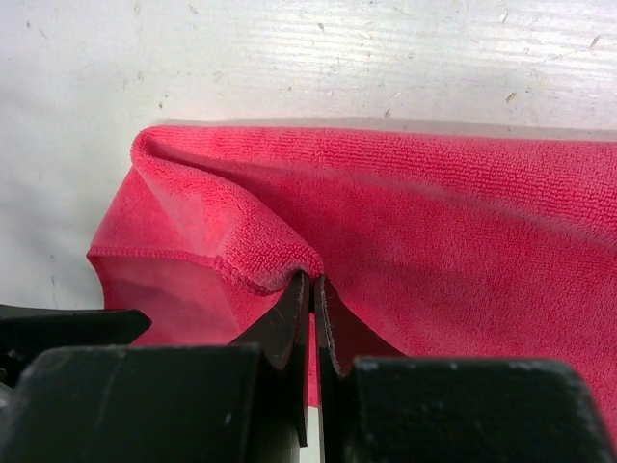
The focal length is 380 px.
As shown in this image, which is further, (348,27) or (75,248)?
(75,248)

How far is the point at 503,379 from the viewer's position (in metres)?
0.032

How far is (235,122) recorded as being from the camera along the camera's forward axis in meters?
0.180

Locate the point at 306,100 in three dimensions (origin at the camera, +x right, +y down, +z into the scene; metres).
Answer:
(-0.004, -0.059, 0.163)

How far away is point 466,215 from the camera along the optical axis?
14.2cm

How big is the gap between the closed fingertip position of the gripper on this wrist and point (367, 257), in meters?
0.030

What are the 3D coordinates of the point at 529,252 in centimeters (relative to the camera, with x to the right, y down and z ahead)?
(7.8, 0.5, 13.7)

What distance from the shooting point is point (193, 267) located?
0.216 meters

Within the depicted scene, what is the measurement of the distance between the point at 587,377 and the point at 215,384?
0.165m

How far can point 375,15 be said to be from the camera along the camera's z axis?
14.1 centimetres

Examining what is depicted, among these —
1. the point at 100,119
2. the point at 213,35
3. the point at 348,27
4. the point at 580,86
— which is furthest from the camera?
the point at 100,119

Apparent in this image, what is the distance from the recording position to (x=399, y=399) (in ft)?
0.102

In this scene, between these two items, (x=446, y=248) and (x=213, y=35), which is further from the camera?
(x=213, y=35)

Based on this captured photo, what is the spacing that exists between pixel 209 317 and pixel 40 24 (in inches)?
7.54

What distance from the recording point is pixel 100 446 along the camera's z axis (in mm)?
29

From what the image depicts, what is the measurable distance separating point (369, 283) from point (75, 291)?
233 mm

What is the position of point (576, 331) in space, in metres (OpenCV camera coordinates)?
(0.097, 0.035, 0.140)

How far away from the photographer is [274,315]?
100mm

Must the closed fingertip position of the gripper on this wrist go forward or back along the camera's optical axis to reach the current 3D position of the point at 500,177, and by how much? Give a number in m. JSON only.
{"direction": "back", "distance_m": 0.026}

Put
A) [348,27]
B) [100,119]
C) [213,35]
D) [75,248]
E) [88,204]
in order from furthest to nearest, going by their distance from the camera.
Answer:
[75,248]
[88,204]
[100,119]
[213,35]
[348,27]

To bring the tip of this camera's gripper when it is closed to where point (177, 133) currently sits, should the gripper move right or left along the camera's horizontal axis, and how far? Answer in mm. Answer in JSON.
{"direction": "left", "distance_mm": 66}

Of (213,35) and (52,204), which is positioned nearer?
(213,35)

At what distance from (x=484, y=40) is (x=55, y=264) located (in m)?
0.308

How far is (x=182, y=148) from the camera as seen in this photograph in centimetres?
18.2

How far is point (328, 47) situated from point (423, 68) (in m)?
0.039

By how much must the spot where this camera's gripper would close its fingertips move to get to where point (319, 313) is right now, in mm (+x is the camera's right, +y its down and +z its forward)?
(2, 3, -44)

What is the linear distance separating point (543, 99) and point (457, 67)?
0.031 m
